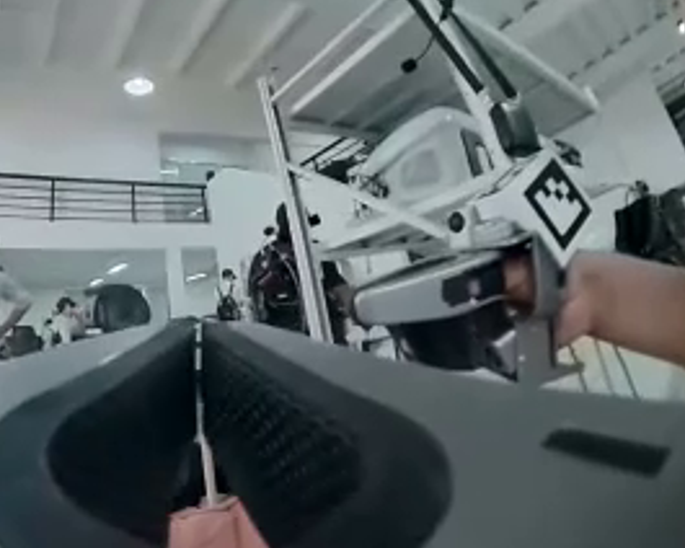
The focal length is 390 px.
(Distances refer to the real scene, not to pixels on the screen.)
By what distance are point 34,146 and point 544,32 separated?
280.29 inches

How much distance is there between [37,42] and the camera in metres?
4.206

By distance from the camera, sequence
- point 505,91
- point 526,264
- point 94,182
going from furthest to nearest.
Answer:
point 94,182 → point 505,91 → point 526,264

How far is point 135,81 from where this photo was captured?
5462 millimetres

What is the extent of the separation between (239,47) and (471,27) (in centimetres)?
665.8

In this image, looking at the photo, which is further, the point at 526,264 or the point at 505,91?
the point at 505,91

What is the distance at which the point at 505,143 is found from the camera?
2.359 feet

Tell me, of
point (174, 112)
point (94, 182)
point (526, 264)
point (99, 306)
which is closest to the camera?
point (526, 264)

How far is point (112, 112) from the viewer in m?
5.937

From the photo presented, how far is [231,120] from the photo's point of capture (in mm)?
7655

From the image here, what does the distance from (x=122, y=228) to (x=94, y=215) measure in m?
0.557

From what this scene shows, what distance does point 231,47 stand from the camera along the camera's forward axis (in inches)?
241.92

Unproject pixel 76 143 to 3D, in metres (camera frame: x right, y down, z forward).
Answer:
(-4.561, -2.051, 5.465)

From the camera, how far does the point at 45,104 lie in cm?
501.0

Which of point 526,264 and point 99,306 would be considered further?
point 99,306

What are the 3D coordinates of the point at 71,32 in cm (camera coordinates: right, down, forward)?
(-424.1, -374.0, 436.7)

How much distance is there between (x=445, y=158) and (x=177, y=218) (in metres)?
6.680

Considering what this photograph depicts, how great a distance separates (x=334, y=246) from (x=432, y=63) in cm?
62.5

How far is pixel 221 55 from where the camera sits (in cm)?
628.6

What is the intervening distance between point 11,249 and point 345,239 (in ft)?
20.352

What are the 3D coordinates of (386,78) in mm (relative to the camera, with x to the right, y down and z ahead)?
(165, -574, 1136)

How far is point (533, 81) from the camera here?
144.6 centimetres

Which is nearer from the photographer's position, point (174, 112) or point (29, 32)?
point (29, 32)
